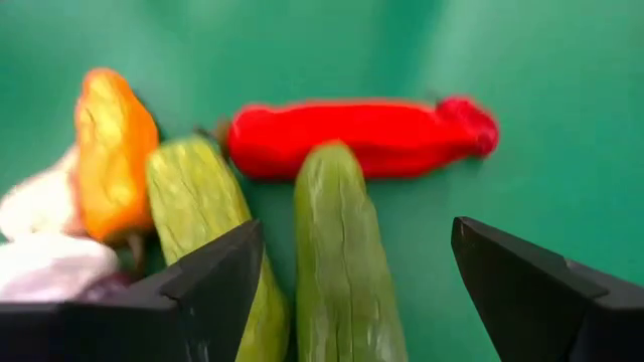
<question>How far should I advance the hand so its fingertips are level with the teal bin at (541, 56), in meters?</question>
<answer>Approx. 0.127 m.</answer>
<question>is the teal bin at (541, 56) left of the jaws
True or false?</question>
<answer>False.</answer>
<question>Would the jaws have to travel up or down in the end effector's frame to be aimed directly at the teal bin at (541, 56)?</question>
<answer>Up.</answer>
